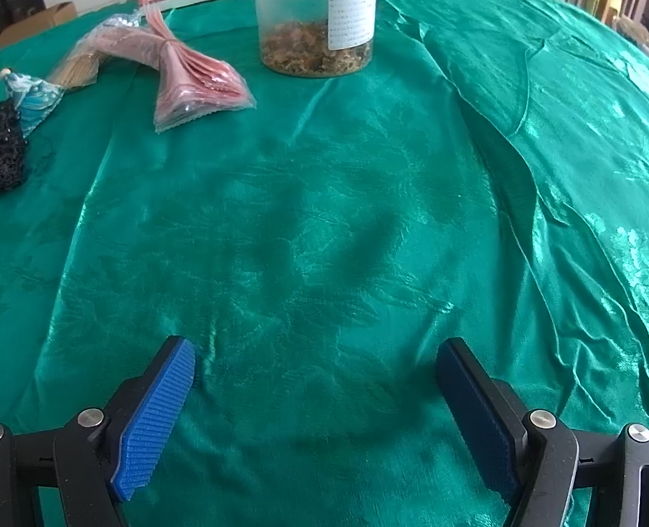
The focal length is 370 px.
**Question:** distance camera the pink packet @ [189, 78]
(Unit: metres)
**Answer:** 0.181

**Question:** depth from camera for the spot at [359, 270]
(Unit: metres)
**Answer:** 0.139

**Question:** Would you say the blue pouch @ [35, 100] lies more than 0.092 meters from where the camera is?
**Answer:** Yes.

